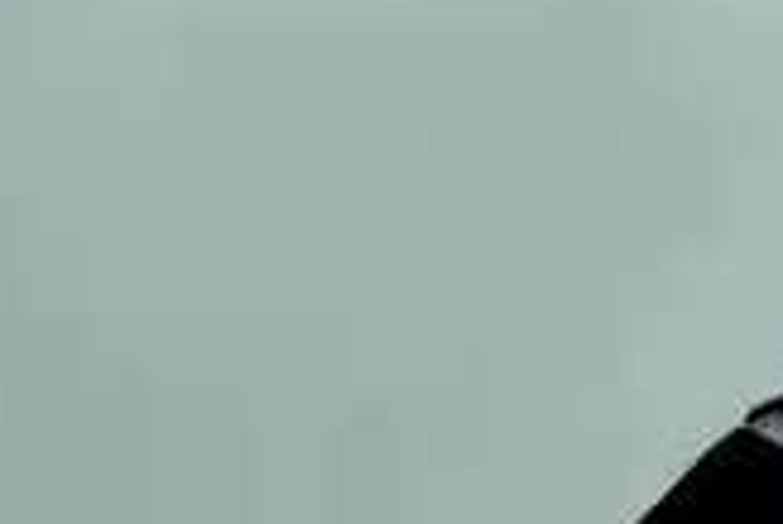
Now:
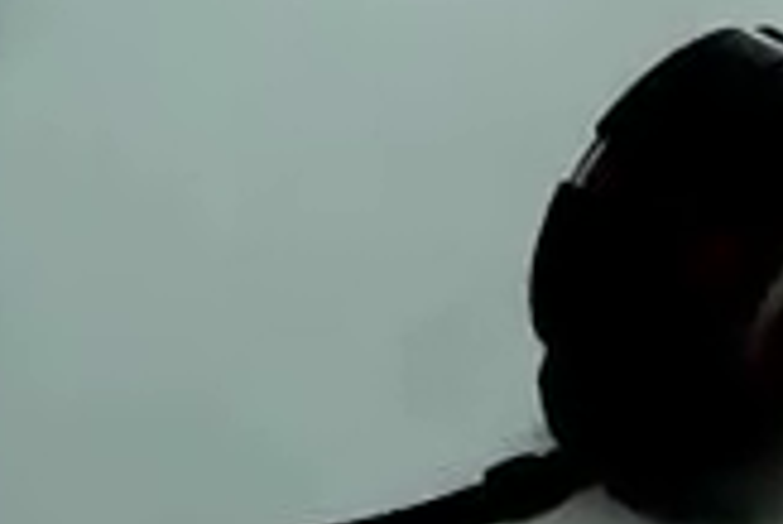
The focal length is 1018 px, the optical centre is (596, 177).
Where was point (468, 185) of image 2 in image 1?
[404, 461]
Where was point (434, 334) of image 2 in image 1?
out of view
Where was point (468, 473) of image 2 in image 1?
out of view
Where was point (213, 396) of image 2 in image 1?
out of view
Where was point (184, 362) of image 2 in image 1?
out of view
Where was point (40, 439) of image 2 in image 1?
out of view
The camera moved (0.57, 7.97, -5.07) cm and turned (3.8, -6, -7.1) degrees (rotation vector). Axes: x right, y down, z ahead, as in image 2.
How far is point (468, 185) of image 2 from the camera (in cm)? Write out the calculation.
Same point in image 1: (404, 461)
Lens distortion: too large to triangulate
Estimated depth ≈ 29.3 cm
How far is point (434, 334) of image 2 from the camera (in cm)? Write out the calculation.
Same point in image 1: out of view, so can't triangulate
Estimated depth ≈ 24.5 cm
